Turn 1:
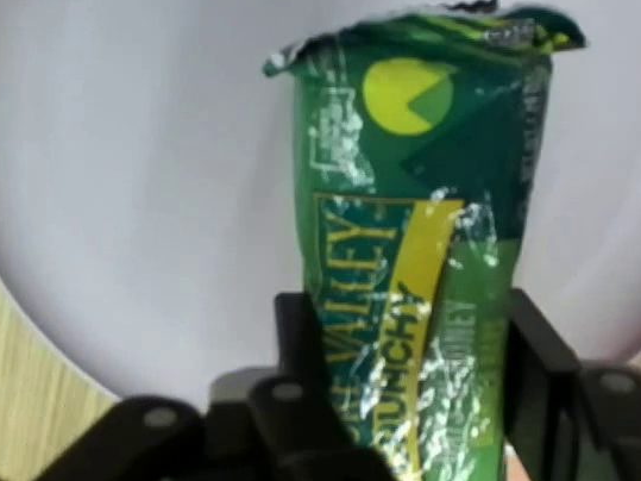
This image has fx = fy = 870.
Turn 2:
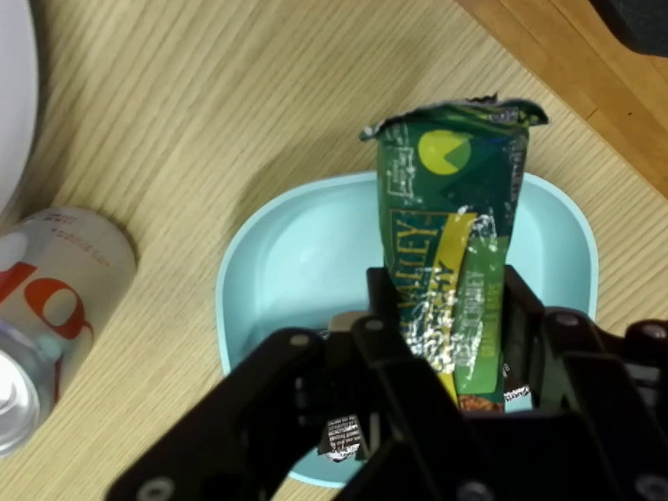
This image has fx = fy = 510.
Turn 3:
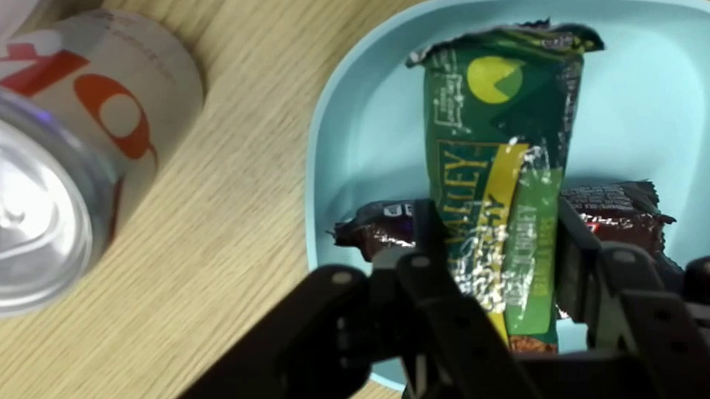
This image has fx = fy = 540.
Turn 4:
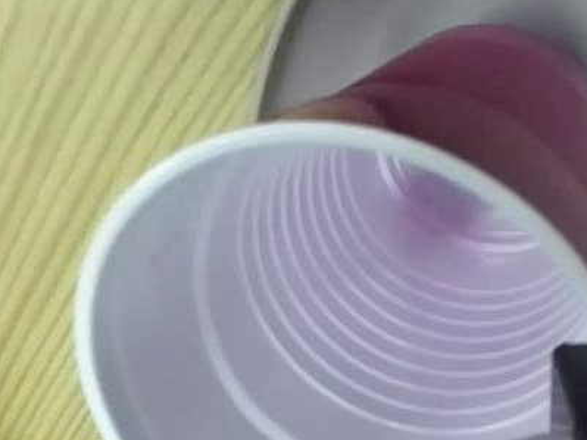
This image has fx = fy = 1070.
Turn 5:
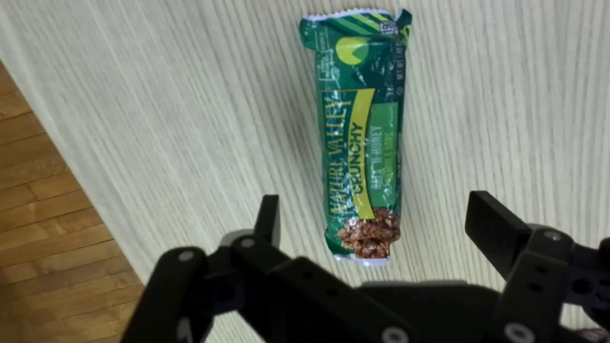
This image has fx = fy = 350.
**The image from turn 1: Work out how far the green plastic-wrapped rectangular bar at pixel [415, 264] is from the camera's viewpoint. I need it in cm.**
It's about 15.0 cm away.

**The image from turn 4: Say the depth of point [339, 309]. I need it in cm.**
About 22.2 cm.

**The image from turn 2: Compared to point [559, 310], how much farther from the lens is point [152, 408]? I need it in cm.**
About 17.1 cm.

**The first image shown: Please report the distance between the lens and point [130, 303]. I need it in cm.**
32.0 cm, roughly.

